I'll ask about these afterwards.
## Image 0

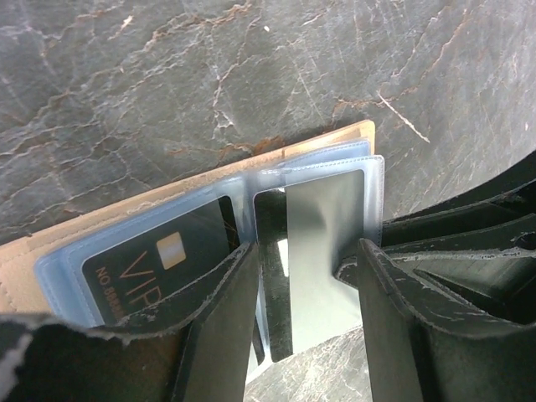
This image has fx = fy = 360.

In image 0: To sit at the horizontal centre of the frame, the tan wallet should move right.
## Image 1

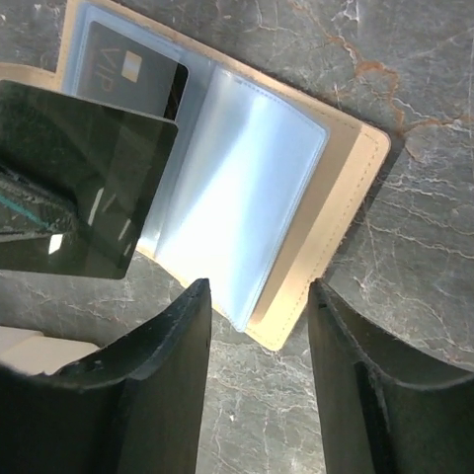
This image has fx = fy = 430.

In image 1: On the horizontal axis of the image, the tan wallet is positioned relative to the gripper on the right.
